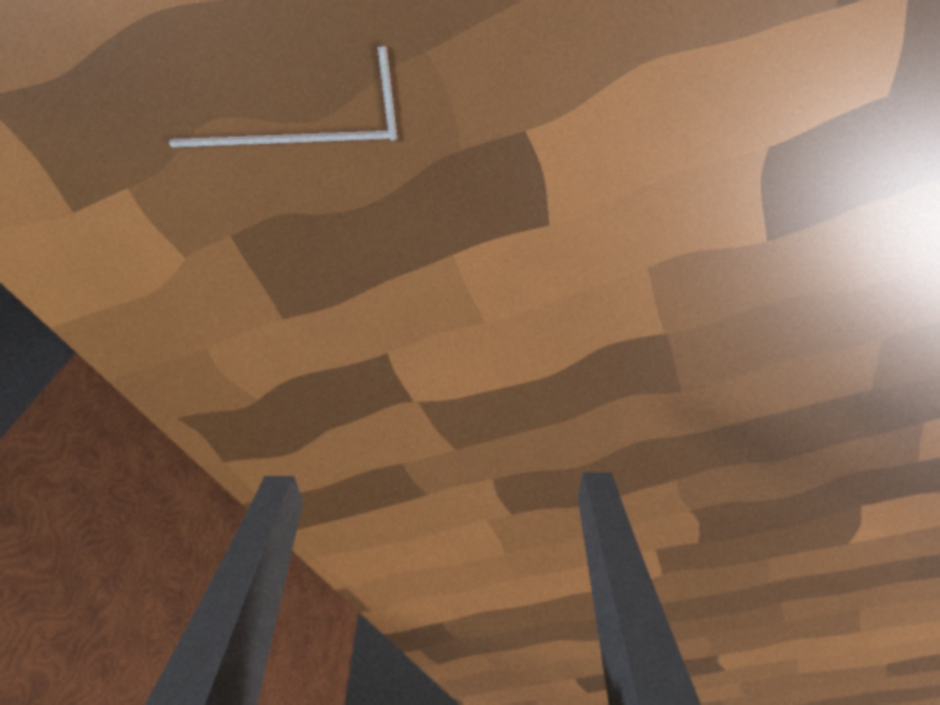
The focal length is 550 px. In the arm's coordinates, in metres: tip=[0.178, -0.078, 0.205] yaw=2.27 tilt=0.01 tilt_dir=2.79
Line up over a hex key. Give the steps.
Hex key: at (312, 137)
Spot straight below the gripper: (448, 254)
Offset right in the picture ≈ -0.047 m
Offset up in the picture ≈ 0.050 m
Picture right, in the arm's axes = (cos(yaw), sin(yaw)) = (cos(2.27), sin(2.27)) = (-0.644, 0.765)
Picture up, in the arm's axes = (-sin(yaw), cos(yaw)) = (-0.765, -0.644)
Move = offset right · picture right + offset up · picture up = -0.047 · (-0.644, 0.765) + 0.050 · (-0.765, -0.644) = (-0.008, -0.068) m
Target = tip + move = (0.178, -0.078) + (-0.008, -0.068) = (0.170, -0.146) m
Length of the move = √((-0.008)² + (-0.068)²) = 0.068 m
Already lined up (within 0.02 m)? 0.068 ≥ 0.02, so no
